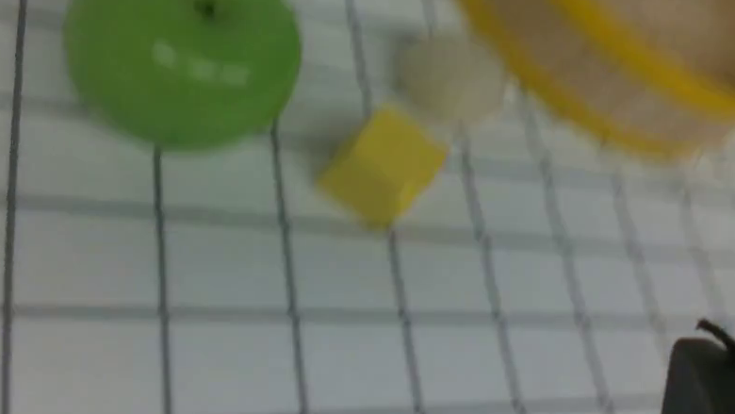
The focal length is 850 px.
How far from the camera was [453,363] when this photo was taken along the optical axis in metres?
0.338

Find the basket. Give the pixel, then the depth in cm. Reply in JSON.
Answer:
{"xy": [588, 9], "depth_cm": 39.1}

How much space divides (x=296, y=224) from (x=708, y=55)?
0.282 metres

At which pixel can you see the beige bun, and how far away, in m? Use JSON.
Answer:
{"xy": [448, 78], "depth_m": 0.384}

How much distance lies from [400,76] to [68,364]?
196 millimetres

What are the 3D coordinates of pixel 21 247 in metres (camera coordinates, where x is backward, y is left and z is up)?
(-0.275, 0.110, -0.013)

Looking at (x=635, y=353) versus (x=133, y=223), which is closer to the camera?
(x=133, y=223)

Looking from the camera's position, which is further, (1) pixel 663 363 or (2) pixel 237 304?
(1) pixel 663 363

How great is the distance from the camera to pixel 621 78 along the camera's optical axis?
408 millimetres

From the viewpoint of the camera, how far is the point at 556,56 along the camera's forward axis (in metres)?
0.413

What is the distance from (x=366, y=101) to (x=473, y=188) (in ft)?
0.204

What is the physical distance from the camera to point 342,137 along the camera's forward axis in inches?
14.12

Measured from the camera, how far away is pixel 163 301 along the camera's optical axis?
290mm

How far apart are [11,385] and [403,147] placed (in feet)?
0.516

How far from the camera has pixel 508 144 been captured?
0.406m

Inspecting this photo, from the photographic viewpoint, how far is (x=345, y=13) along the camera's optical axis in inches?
15.49

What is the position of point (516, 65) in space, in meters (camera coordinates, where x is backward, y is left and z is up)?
(-0.429, -0.076, 0.072)

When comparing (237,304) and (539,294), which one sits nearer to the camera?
(237,304)

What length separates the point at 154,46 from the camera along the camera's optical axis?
263mm
